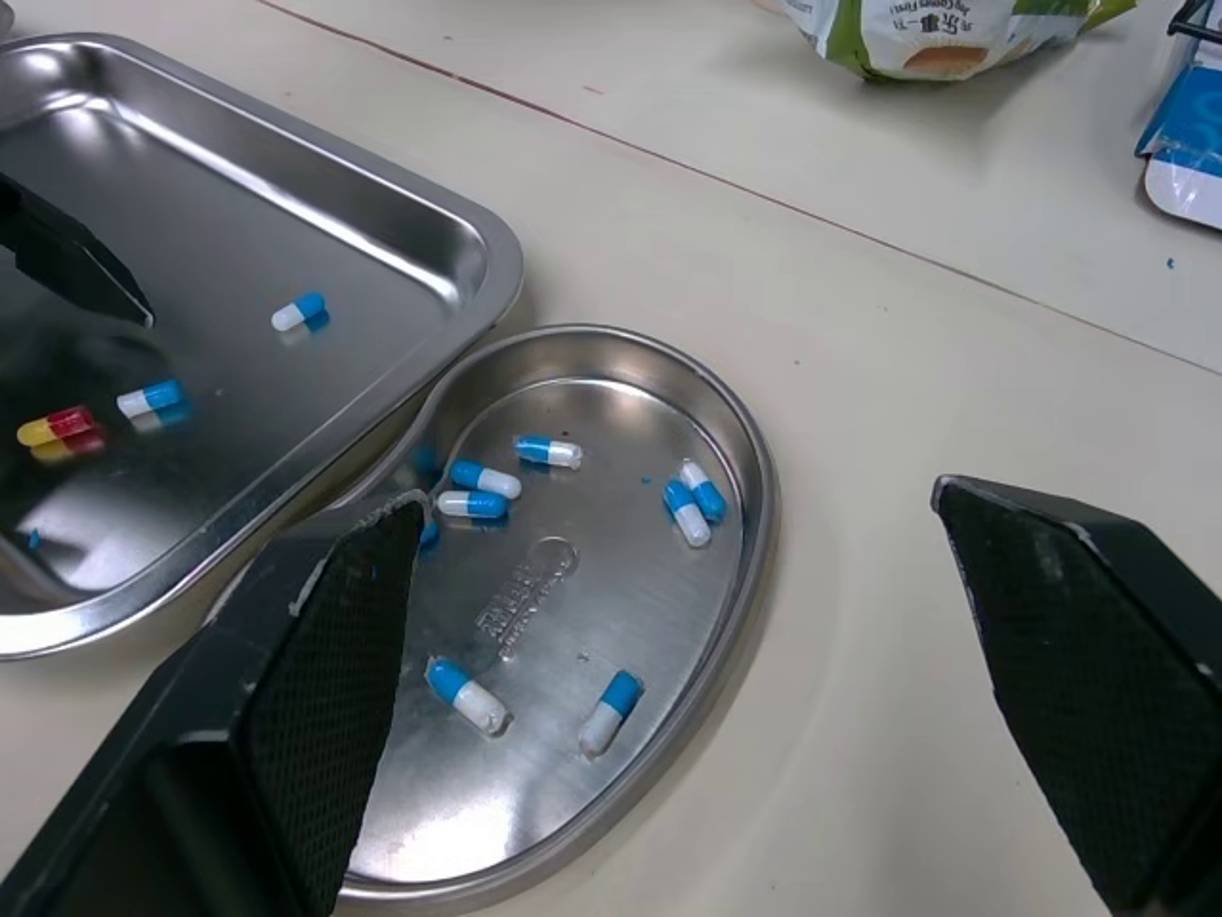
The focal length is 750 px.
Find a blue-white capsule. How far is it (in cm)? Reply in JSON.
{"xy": [472, 476], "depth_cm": 22.3}
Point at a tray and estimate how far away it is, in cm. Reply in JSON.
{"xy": [558, 597], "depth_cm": 20.5}
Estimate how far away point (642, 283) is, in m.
0.281
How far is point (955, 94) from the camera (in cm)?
37.5
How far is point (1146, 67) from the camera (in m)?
0.394
